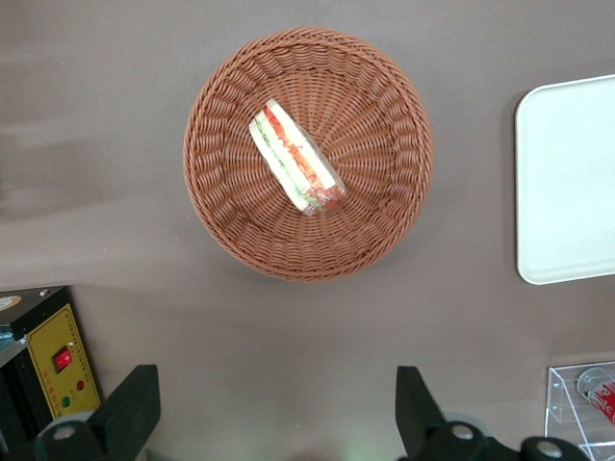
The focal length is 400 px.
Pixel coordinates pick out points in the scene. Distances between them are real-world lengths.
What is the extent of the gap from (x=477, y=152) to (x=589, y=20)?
0.628 feet

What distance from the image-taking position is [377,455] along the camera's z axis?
0.65m

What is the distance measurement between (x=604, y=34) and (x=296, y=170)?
16.11 inches

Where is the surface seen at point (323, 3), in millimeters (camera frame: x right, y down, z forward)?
(18, -267, 481)

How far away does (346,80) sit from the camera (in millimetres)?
491

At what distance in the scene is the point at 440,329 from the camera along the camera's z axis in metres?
0.59

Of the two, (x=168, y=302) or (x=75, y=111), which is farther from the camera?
(x=168, y=302)

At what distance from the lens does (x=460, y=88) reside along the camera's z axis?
0.50 meters

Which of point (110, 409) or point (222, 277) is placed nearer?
point (110, 409)

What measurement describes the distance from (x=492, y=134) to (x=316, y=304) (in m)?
0.33

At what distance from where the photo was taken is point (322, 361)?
1.996 ft

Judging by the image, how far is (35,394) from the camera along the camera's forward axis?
494 mm

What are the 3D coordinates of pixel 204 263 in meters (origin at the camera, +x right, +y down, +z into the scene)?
(-0.145, 0.047, 0.569)

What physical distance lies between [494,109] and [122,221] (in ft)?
1.68

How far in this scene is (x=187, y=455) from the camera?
65.9 centimetres

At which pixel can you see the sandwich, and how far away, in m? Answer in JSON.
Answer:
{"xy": [297, 160], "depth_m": 0.429}

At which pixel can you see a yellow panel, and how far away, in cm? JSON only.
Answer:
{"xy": [56, 344], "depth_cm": 53.7}

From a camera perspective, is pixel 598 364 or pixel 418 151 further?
pixel 598 364

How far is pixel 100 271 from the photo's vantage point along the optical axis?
0.57 metres

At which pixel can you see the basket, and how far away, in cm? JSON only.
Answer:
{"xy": [214, 196], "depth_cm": 50.8}
